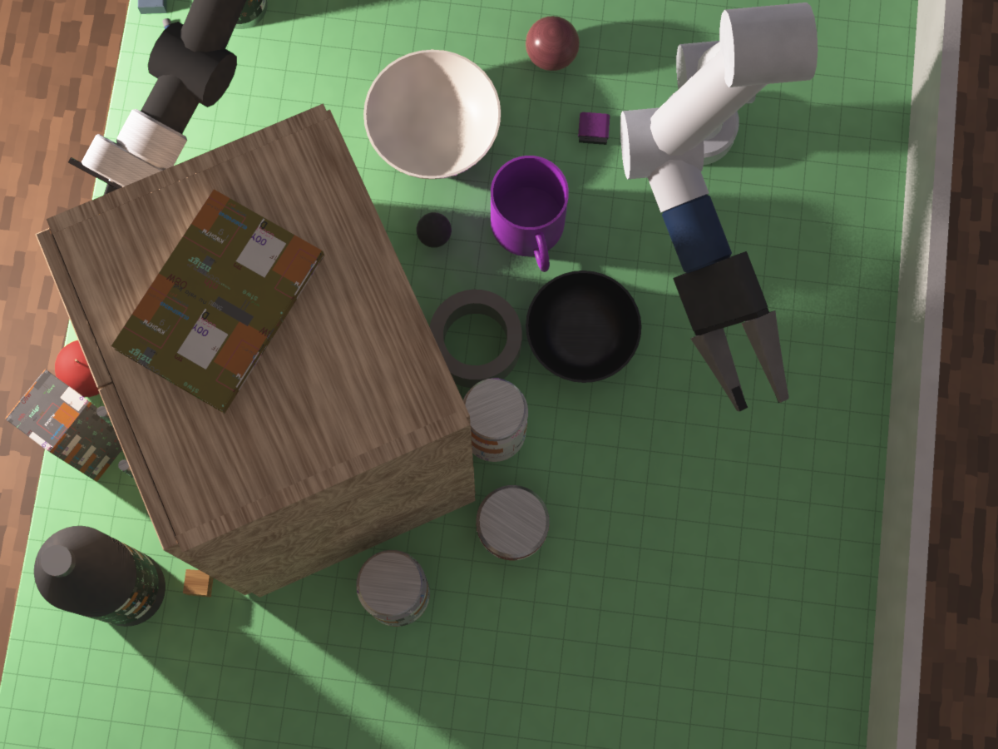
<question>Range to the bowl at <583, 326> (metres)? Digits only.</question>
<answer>1.91</answer>
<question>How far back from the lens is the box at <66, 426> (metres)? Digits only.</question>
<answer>1.68</answer>
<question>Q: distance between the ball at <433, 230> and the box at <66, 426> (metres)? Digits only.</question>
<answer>0.50</answer>
